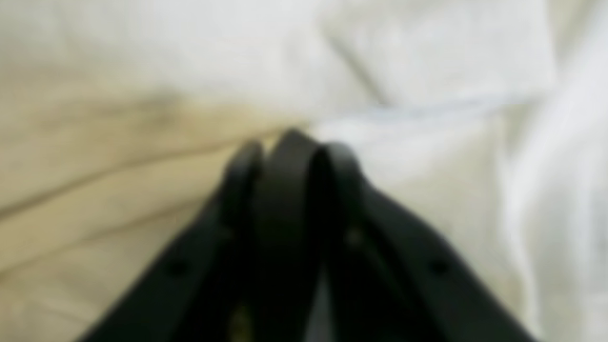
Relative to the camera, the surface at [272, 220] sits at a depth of 9.8 cm.
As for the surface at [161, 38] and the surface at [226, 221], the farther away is the surface at [161, 38].
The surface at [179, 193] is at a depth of 13.3 cm.
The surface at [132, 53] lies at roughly 14.2 cm from the camera.
